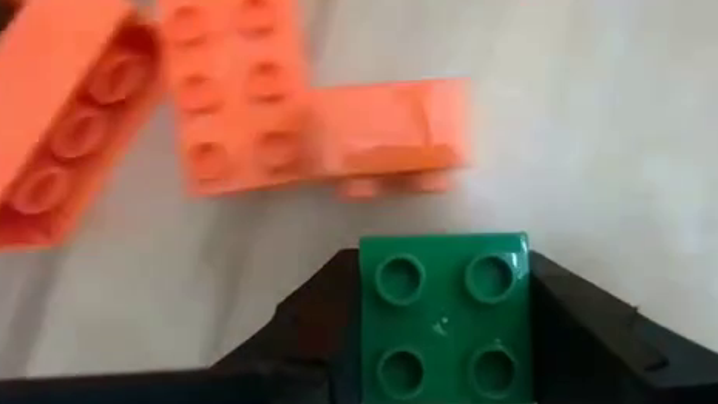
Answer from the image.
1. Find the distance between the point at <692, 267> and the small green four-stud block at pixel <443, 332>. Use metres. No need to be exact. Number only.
0.08
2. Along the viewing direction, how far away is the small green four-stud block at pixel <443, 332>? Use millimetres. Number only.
88
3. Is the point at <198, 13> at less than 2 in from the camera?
No.
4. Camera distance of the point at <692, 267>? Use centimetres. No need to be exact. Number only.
12
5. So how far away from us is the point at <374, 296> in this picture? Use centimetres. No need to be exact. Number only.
9
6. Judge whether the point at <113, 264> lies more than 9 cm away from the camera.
Yes.
